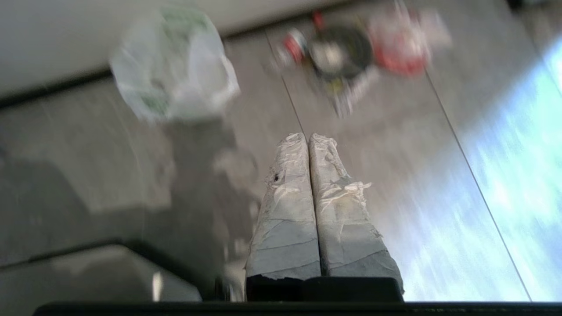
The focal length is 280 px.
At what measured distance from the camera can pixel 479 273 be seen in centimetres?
76.9

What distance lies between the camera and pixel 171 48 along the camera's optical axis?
627 millimetres

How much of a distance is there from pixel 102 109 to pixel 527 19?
4.348ft

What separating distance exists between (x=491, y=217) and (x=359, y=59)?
581 millimetres

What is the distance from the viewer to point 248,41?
81.3 cm

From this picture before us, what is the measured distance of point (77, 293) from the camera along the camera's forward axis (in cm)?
44.1

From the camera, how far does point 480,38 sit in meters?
0.88

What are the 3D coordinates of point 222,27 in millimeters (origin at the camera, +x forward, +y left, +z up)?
(757, 160, 354)

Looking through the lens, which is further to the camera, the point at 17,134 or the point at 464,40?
the point at 464,40

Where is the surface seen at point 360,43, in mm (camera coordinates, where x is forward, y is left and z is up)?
(741, -208, 306)

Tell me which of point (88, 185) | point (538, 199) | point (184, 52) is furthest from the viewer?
point (538, 199)

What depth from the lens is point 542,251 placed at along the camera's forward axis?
0.79m

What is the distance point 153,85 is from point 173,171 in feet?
0.74

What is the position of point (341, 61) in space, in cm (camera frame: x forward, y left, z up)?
(74.4, -15.7, 25.7)

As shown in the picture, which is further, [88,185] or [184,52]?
[88,185]

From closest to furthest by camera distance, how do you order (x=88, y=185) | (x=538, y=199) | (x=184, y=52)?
1. (x=184, y=52)
2. (x=88, y=185)
3. (x=538, y=199)

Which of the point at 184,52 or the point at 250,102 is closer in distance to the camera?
the point at 184,52

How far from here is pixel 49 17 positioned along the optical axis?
21.23 inches

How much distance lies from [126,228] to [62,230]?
15.6 cm

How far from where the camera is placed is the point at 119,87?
590 mm

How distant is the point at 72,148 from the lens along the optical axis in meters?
0.73

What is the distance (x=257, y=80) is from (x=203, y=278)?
54.5cm

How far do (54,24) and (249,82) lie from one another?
43.5cm
